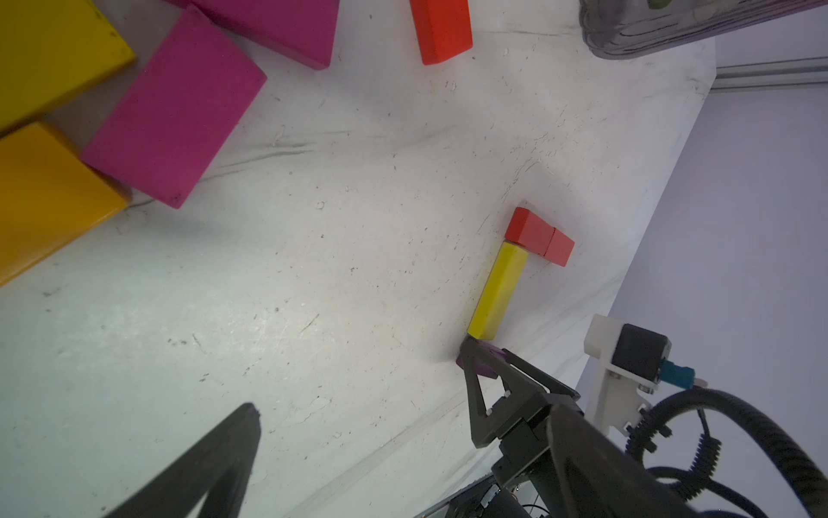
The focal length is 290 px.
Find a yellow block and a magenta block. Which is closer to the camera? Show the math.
Yellow block: at (510, 261), depth ≈ 26.6 cm
Magenta block: at (162, 135), depth ≈ 10.1 cm
Compare the depths: 10.1 < 26.6
Closer: magenta block
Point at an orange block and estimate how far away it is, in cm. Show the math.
Position in the image: (441, 17)
Edges: (416, 32), (470, 24)
Apparent size = √((470 − 416)² + (32 − 24)²) = 55 px
Real size ≈ 3.1 cm
Distance from the camera = focal length × real size / apparent size = 290 × 3.1 / 55 = 16.3 cm
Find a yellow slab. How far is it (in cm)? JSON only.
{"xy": [64, 49], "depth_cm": 8.3}
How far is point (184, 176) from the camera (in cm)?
10.7
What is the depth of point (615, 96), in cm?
31.6
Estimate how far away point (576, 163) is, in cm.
31.0
